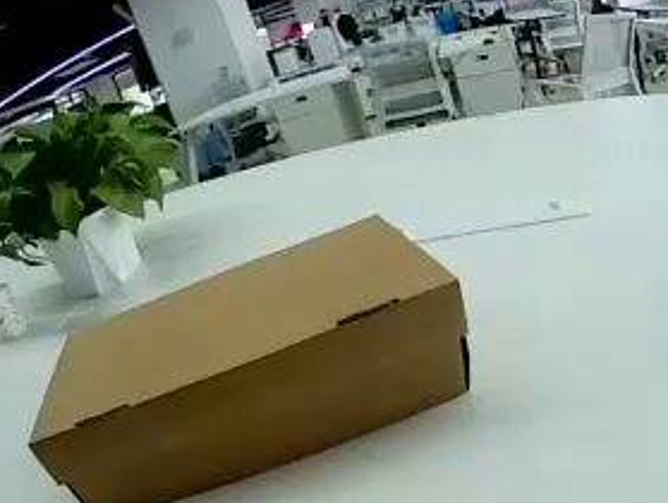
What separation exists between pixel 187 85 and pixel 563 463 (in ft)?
18.982

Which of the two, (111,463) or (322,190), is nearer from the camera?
(111,463)

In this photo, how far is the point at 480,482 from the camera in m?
0.265

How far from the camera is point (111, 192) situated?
664mm

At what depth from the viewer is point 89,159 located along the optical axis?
0.687 m

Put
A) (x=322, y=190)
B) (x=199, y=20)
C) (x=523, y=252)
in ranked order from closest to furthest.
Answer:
(x=523, y=252), (x=322, y=190), (x=199, y=20)

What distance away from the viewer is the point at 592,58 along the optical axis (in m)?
2.163

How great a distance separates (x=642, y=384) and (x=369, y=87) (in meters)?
3.134

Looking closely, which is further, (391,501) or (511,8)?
(511,8)

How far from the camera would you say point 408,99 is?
10.410 feet

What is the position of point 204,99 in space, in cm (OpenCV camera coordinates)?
(-140.6, -175.6, 543.1)

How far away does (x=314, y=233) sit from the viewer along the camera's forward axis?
708 mm

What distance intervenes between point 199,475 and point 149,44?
590.2 cm

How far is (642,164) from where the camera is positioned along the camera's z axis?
0.620 metres

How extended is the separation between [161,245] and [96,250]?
0.171m

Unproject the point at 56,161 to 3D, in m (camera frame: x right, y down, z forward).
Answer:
(-0.399, -0.144, 0.655)

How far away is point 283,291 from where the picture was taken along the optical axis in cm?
35.4

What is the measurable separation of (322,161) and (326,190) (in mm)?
225

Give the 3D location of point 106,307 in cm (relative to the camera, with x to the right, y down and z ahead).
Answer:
(-33.4, 7.9, 68.9)

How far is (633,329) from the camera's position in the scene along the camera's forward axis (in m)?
0.341

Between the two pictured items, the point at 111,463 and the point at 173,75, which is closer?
the point at 111,463

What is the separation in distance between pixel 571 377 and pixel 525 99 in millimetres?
3195

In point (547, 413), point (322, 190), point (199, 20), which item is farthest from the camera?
point (199, 20)
